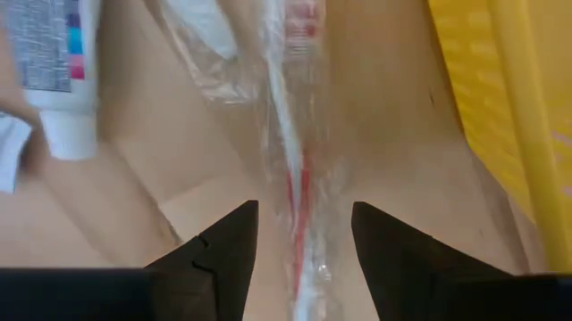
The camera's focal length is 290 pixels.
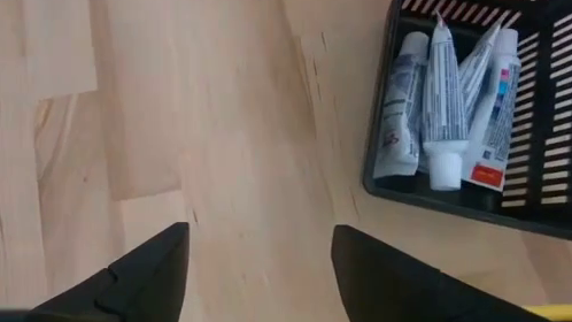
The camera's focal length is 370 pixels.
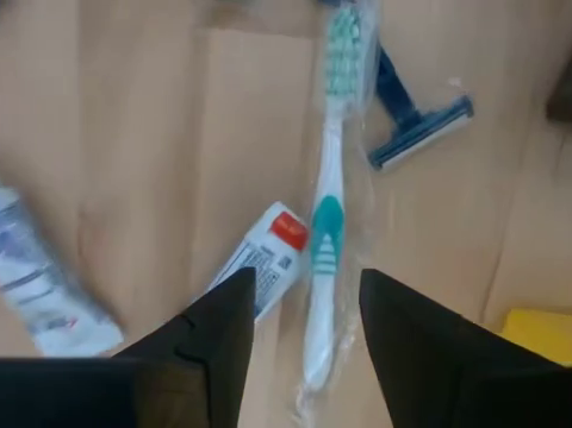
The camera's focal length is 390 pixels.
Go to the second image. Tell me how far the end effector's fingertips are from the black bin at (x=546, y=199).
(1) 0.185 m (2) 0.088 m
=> (1)
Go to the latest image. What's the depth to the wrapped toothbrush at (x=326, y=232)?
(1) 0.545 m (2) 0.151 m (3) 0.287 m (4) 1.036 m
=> (2)
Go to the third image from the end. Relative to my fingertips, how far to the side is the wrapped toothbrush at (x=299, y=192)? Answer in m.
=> 0.004 m left
